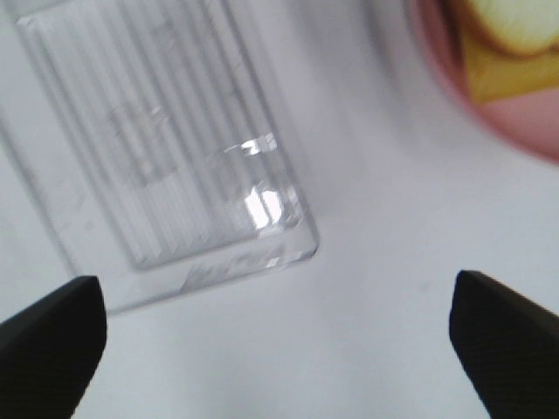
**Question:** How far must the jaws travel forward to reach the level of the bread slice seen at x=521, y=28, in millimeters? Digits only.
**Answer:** 132

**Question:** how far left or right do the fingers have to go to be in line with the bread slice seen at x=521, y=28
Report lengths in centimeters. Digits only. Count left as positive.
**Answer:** -12.5

